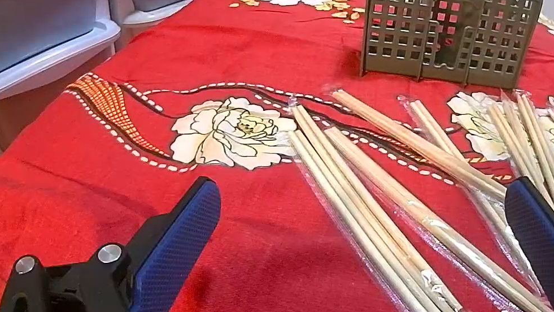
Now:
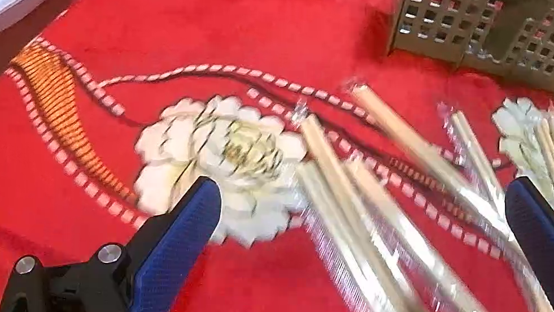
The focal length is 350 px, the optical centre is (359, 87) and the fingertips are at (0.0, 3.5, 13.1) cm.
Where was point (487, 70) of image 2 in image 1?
[445, 78]
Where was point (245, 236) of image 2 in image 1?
[249, 165]
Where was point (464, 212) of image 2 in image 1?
[420, 156]
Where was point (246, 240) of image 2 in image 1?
[249, 167]
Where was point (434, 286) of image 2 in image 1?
[396, 202]
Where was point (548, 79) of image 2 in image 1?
[500, 77]
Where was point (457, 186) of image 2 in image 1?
[415, 143]
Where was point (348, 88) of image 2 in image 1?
[329, 92]
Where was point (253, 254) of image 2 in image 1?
[254, 174]
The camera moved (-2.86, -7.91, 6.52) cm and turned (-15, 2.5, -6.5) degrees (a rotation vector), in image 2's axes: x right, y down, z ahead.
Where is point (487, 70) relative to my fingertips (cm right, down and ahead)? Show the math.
Same point in image 1: (445, 78)
Lens distortion: small
With the camera's turn undone = (445, 78) rotated by (15, -2.5, 6.5) degrees = (438, -6)
Shift in y = -6 − 70 = -76 px
Pixels from centre = -6 − 87 = -93 px
Depth = (focal length × move down − pixels from centre × move ahead) ÷ shift = (350 × (-7.91) − (-93) × 6.52) ÷ (-76) = (-2768.5 − (-606.36)) ÷ (-76) = -2162.14 ÷ (-76) = 28.4 cm
Right of the camera ≈ 10.9 cm
Down from the camera ≈ -1.4 cm
From the fingertips = (right, down, depth) − fingertips = (10.9, -1.4, 28.4) − (0.0, 3.5, 13.1) = (10.9, -4.9, 15.3) cm
Between the fingers? no
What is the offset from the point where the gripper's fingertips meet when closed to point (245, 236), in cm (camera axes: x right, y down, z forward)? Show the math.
Same point in image 1: (249, 165)
Lens distortion: significant, but it mostly cancels in the depth
With the camera's turn undone = (249, 165) rotated by (15, -2.5, 6.5) degrees = (231, 59)
Shift in y = 59 − 236 = -177 px
Pixels from centre = 59 − 87 = -28 px
Depth = (focal length × move down − pixels from centre × move ahead) ÷ shift = (350 × (-7.91) − (-28) × 6.52) ÷ (-177) = (-2768.5 − (-182.56)) ÷ (-177) = -2585.94 ÷ (-177) = 14.6 cm
Right of the camera ≈ -5.3 cm
Down from the camera ≈ 6.9 cm
From the fingertips = (right, down, depth) − fingertips = (-5.3, 6.9, 14.6) − (0.0, 3.5, 13.1) = (-5.3, 3.4, 1.5) cm
Between the fingers? no
